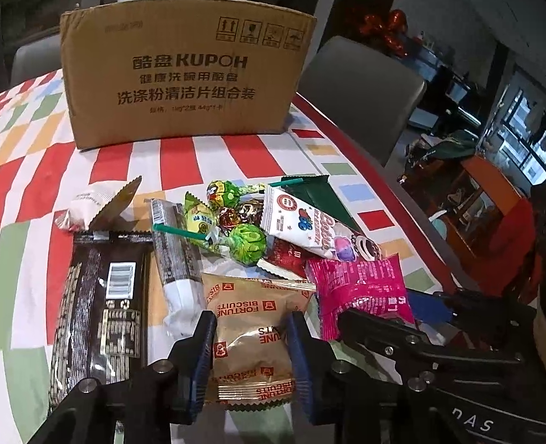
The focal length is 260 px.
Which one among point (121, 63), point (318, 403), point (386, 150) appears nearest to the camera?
point (318, 403)

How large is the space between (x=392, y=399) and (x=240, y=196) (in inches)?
6.29

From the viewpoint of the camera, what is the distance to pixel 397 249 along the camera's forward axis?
0.221 m

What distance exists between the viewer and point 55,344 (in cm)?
8.8

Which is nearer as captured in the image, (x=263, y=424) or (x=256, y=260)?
(x=263, y=424)

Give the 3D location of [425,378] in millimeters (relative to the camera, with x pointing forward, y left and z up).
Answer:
(71, -60, -56)

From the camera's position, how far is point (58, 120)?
242 millimetres

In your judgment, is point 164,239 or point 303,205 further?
point 303,205

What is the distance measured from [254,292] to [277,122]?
21.7 centimetres

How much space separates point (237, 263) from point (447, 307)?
5.64 inches

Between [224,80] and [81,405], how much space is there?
253mm

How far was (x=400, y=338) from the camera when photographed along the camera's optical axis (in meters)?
0.103

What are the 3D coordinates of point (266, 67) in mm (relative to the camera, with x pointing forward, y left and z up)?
(218, 3, 150)

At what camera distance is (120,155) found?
213 mm

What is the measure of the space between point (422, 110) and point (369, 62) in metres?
2.657

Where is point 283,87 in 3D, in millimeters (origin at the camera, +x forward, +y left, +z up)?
(242, -13, 141)

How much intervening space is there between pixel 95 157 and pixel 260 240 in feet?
0.616

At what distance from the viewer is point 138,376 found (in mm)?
62

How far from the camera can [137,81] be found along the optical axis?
181 millimetres

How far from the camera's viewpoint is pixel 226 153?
0.247 m

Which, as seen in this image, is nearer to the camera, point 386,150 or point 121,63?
point 121,63

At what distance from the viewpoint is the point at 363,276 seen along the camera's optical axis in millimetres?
146

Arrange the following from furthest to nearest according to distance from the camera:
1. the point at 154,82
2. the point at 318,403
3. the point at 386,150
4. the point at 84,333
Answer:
the point at 386,150 → the point at 154,82 → the point at 84,333 → the point at 318,403
